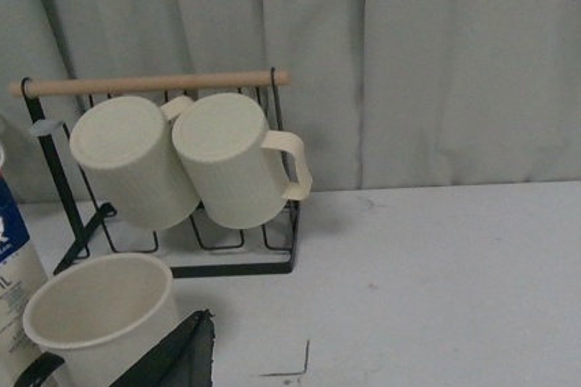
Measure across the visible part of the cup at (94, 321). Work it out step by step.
Real size ≈ 8.7 cm
Edges: (54, 354), (165, 265)
Size in the image = √((165 - 54)² + (354 - 265)²) = 142 px
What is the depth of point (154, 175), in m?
0.432
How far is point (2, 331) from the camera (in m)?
0.356
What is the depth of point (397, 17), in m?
0.510
